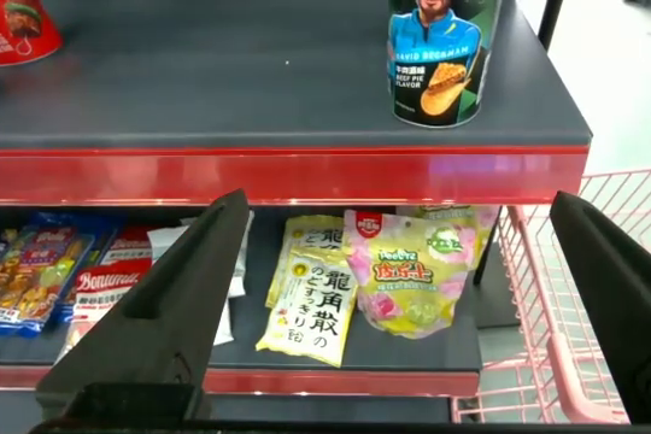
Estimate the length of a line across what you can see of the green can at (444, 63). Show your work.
Physical span ≈ 6.0 cm
Opposite edges: (387, 63), (486, 63)
Apparent span = 486 − 387 = 99 px
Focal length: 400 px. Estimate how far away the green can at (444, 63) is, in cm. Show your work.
Depth = focal length × physical span / apparent span = 400 × 6.0 / 99 = 24.2 cm
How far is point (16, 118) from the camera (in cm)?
30.3
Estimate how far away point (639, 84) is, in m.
1.998
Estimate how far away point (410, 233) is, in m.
0.507
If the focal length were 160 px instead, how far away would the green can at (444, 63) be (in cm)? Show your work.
Depth = focal length × physical span / apparent span = 160 × 6.0 / 99 = 9.7 cm
